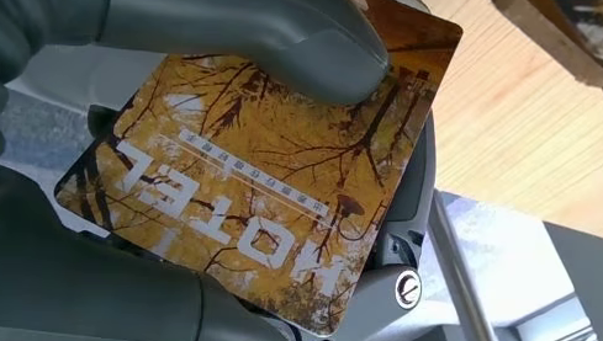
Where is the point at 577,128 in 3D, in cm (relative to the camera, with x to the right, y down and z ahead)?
(14.6, -2.2, 26.5)

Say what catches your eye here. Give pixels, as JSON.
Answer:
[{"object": "key", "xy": [258, 191]}]

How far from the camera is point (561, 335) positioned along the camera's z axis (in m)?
3.092

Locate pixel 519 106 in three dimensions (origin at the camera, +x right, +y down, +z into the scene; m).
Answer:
(0.105, -0.031, 0.244)

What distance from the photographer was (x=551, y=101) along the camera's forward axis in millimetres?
244

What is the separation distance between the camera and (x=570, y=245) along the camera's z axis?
37.28 inches

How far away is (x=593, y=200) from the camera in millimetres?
334

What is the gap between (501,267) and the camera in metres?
2.326

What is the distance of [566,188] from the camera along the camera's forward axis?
31.6cm

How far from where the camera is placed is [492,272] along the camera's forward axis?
2371mm

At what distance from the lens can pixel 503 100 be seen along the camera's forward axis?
0.238 m

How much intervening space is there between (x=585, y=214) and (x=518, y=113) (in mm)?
150
